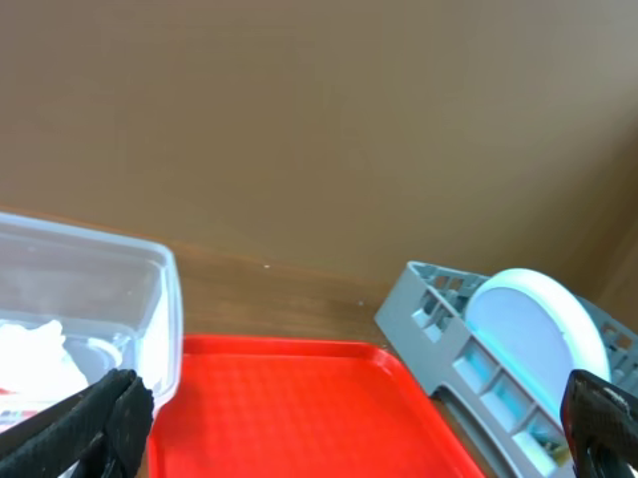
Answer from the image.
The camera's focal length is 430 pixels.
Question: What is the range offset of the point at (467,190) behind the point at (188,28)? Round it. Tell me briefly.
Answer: By about 20cm.

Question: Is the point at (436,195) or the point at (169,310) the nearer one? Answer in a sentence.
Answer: The point at (169,310) is nearer.

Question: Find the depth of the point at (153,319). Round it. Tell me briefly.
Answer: Approximately 37cm.

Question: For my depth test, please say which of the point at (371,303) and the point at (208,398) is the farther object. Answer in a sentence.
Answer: The point at (371,303) is further.

